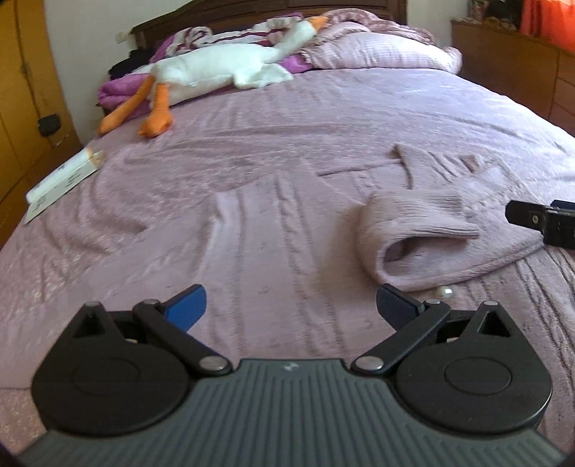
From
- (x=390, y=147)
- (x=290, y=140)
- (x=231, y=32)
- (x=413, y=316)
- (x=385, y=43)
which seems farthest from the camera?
(x=231, y=32)

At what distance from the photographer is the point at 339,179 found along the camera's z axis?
0.33 meters

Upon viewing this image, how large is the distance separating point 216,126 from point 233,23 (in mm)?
1481

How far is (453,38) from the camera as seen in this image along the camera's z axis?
1614 mm

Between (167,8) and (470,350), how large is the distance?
232.0 centimetres

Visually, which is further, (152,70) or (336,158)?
(152,70)

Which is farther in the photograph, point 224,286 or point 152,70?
point 152,70

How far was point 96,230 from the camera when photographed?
326mm

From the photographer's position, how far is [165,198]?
368 mm

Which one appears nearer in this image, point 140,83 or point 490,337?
point 490,337

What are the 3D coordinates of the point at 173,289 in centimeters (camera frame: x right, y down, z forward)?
(-11.3, 6.4, 23.0)

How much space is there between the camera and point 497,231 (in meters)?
0.21

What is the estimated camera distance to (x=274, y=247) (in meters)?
0.26

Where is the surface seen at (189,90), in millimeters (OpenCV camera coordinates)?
(-381, -488, 860)

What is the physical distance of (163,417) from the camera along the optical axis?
0.04 m

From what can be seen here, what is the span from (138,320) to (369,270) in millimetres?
177

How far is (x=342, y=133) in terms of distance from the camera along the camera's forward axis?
0.45m

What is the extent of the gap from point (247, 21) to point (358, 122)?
163.5 centimetres

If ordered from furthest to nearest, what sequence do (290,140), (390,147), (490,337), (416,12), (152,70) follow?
(416,12)
(152,70)
(290,140)
(390,147)
(490,337)

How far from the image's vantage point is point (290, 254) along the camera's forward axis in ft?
0.82

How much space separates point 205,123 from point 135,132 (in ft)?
1.06

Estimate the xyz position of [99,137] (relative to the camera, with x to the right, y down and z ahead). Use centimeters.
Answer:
(-79.1, -34.5, 85.0)

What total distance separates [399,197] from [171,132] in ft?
2.06
